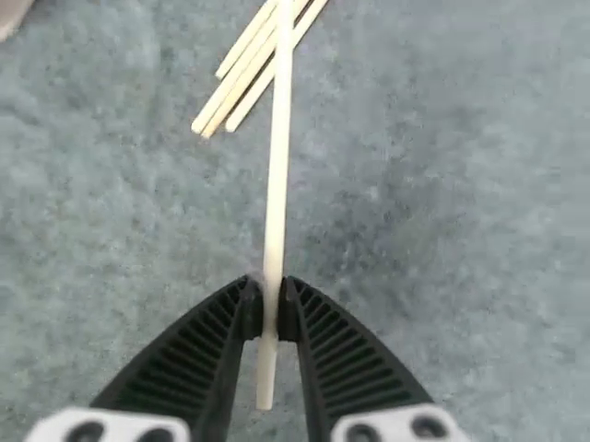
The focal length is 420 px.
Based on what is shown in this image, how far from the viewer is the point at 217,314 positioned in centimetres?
11.3

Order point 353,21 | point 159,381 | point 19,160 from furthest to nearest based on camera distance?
point 353,21
point 19,160
point 159,381

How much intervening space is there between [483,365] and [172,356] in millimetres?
220

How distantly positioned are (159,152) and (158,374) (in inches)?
5.29

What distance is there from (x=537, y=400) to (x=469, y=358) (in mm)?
60

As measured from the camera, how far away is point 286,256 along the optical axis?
0.218m

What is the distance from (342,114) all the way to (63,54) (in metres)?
0.136

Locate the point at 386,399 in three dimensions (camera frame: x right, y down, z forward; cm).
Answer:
(1.9, 3.6, 8.4)

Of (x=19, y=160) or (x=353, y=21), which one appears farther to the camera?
(x=353, y=21)

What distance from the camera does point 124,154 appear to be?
196mm

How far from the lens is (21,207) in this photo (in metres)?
0.185

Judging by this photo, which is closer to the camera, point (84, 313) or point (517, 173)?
point (84, 313)

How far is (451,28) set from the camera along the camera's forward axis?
24.2 centimetres

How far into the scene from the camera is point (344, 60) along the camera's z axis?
0.739 feet

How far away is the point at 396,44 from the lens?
0.764 ft

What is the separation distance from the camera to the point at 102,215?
0.194 meters

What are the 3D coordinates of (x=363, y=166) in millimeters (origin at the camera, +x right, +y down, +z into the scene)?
(40, -28, 229)

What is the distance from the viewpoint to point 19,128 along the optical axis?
0.606 feet

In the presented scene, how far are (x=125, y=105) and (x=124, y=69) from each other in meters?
0.017

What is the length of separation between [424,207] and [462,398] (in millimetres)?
116

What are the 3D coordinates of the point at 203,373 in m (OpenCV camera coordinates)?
(-0.019, 0.034, 0.092)

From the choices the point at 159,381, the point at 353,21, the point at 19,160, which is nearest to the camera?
the point at 159,381

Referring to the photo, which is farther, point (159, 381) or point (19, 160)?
point (19, 160)
